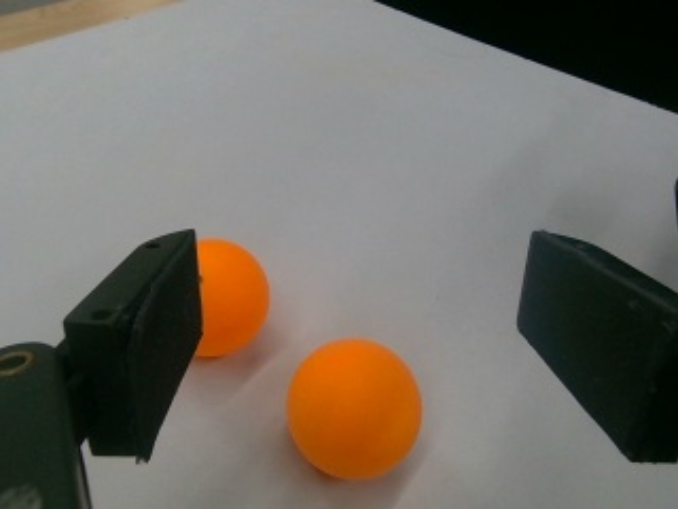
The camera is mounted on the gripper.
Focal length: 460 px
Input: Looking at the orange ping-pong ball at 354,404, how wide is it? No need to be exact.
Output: 0.04 m.
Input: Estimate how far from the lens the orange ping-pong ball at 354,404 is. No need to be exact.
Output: 0.12 m.
